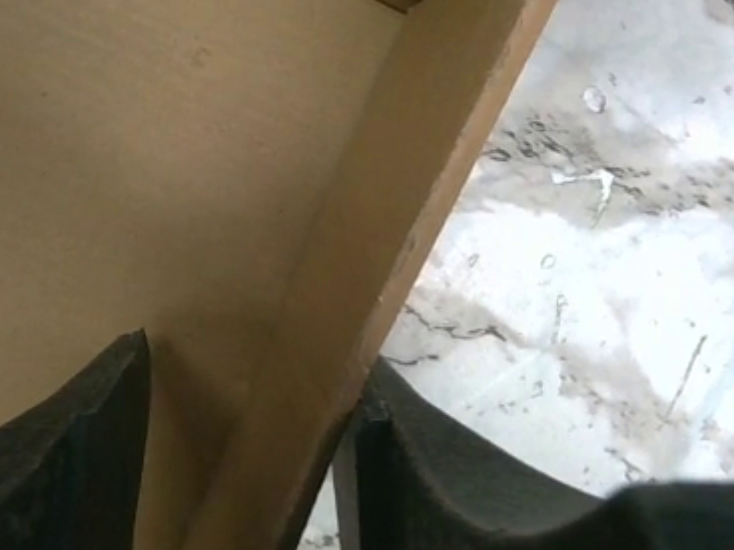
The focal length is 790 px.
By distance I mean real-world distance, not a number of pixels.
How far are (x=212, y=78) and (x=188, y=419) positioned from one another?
7.4 cm

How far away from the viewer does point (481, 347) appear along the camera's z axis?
19.2 cm

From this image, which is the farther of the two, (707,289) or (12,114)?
(707,289)

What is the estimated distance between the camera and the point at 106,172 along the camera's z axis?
0.159m

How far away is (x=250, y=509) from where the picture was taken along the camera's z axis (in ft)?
0.450

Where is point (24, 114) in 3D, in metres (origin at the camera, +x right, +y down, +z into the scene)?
(-0.070, -0.033, 0.153)

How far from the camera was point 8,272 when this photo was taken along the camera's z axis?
15.7cm

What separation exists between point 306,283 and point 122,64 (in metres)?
0.059

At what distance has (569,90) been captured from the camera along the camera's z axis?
0.189 m

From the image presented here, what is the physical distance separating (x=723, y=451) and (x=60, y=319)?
6.58 inches

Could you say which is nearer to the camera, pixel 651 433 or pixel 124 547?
pixel 124 547

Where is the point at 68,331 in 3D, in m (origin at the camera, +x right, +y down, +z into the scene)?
(-0.064, 0.012, 0.162)

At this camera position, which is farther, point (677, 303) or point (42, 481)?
point (677, 303)

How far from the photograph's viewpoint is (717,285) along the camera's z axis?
0.674ft

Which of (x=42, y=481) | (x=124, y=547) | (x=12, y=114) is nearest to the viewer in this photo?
(x=42, y=481)

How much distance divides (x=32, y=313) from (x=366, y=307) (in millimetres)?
79

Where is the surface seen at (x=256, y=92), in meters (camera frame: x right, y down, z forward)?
(-0.024, -0.039, 0.165)

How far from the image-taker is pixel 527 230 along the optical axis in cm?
19.1

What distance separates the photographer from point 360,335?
121mm

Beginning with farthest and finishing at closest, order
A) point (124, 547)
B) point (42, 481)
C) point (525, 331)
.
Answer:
point (525, 331)
point (124, 547)
point (42, 481)

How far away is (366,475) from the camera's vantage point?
0.099 m

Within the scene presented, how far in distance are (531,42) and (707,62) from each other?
0.326 ft
